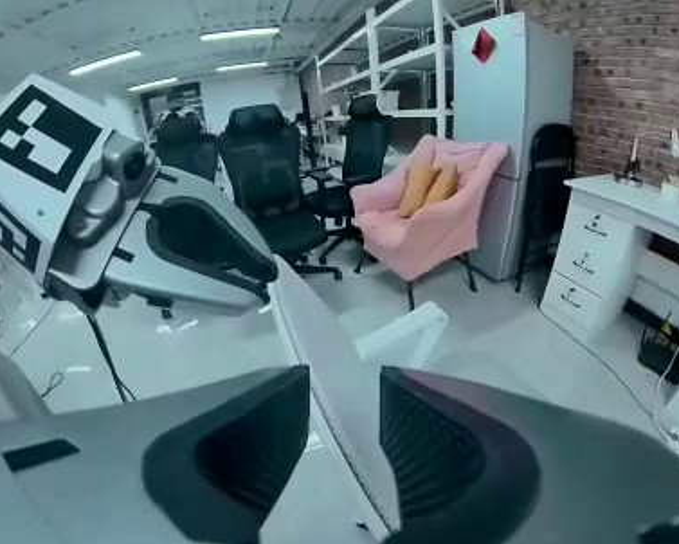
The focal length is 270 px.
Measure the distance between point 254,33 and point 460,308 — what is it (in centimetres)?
475.2

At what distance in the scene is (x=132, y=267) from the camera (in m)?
0.134

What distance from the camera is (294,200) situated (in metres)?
1.721

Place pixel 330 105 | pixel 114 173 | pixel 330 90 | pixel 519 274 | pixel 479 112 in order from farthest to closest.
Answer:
pixel 330 105 > pixel 330 90 > pixel 519 274 > pixel 479 112 > pixel 114 173

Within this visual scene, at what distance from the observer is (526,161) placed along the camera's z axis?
1175 mm

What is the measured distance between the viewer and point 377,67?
2024 mm

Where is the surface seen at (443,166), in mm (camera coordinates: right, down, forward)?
(617, -609, 1462)

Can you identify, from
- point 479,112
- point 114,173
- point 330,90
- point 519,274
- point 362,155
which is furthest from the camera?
point 330,90

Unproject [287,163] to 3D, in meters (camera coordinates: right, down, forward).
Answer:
(-0.324, -0.665, 1.571)

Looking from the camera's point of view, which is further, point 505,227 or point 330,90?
point 330,90

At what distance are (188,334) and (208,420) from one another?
5.385 feet

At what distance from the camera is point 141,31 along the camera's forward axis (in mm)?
2757

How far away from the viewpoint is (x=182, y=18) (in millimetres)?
2801

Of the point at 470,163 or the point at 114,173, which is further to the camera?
the point at 470,163

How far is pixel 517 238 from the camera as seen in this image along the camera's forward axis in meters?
1.423

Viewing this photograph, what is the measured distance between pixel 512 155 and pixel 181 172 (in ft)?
4.950

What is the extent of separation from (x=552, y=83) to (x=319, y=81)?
3617 millimetres

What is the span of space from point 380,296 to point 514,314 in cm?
76.5

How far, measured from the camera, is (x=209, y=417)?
6.7 cm

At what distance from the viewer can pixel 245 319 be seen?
1.525 meters

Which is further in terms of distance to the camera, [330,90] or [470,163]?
[330,90]

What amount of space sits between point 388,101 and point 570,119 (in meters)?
1.686

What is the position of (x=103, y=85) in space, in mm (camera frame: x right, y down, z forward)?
(-4960, -3685, 3778)
